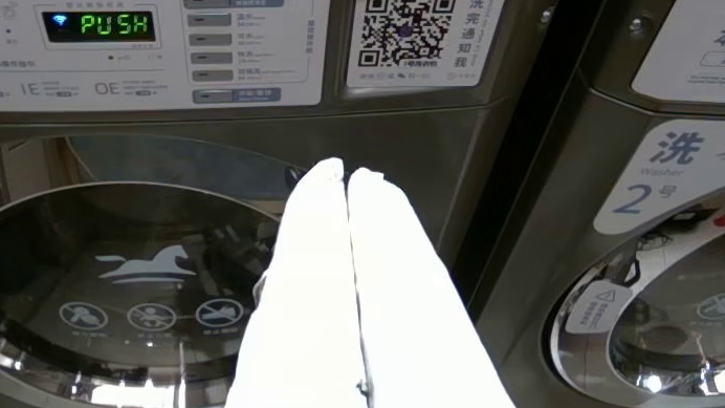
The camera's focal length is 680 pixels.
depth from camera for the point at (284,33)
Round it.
46 centimetres

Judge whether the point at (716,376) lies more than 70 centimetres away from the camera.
Yes

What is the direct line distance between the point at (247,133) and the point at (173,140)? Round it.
6 centimetres

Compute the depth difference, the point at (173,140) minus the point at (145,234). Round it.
-11 centimetres

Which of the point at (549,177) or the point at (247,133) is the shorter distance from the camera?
The point at (247,133)

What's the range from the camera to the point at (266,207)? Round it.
61 centimetres

